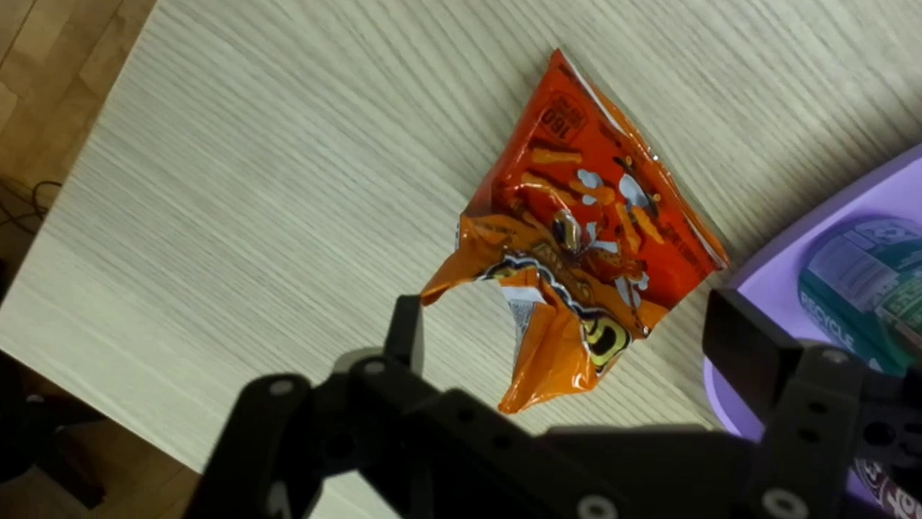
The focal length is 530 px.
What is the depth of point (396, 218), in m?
0.250
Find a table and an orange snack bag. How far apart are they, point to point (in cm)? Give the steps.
Table: pixel (252, 252), depth ≈ 26.6 cm
Orange snack bag: pixel (590, 194), depth ≈ 19.7 cm
Gap across the image ≈ 15.6 cm
Depth gap = 26.6 - 19.7 = 6.9 cm
Total distance = √(gap across the image² + depth gap²) = √(15.6² + 6.9²) = 17.1 cm
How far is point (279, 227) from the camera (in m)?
0.259
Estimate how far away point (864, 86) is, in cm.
20.7
